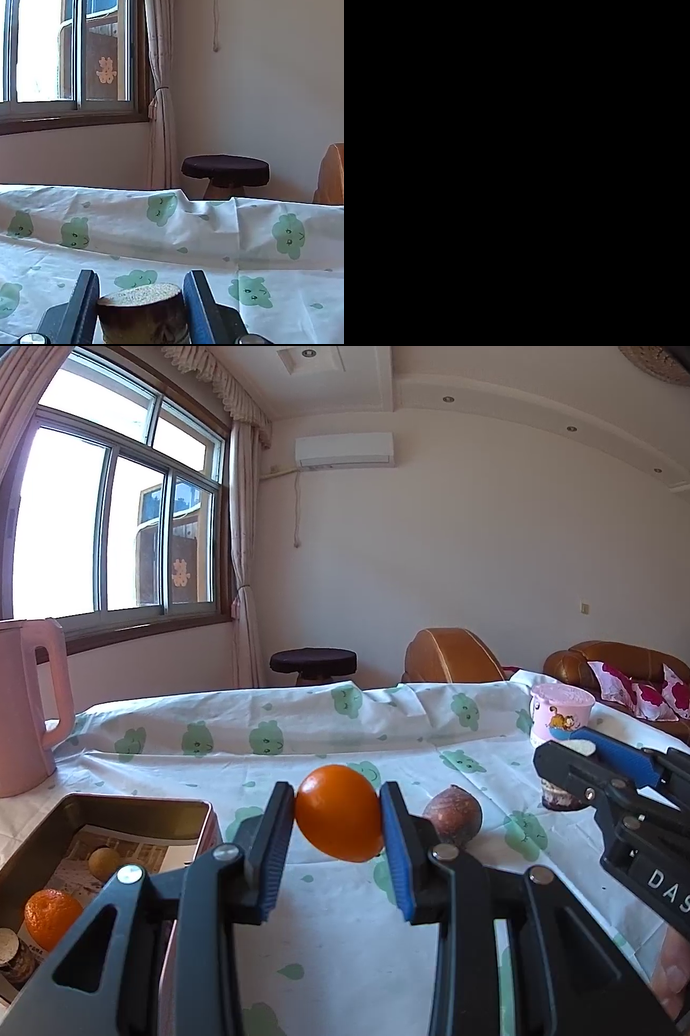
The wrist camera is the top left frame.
**Question:** closer to camera: the short sugarcane stub at <143, 329> or the spot at pixel <108, 129>?
Options: the spot at pixel <108, 129> | the short sugarcane stub at <143, 329>
**Answer:** the short sugarcane stub at <143, 329>

**Question:** How far does the camera sit from the spot at pixel <241, 87>?
Options: 9.0 meters | 5.8 meters | 2.4 meters | 3.8 meters
**Answer:** 2.4 meters

**Question:** How far is the spot at pixel <233, 268> from me, looking through this camera?
Options: 0.4 meters | 0.7 meters
**Answer:** 0.4 meters

**Question:** What's the camera depth reading for the spot at pixel <244, 191>?
Options: 4.1 meters | 7.7 meters | 2.2 meters | 1.2 meters
**Answer:** 2.2 meters

**Question:** The spot at pixel <314, 21> or the spot at pixel <221, 322>: which one is nearer the camera?
Options: the spot at pixel <314, 21> | the spot at pixel <221, 322>
**Answer:** the spot at pixel <221, 322>

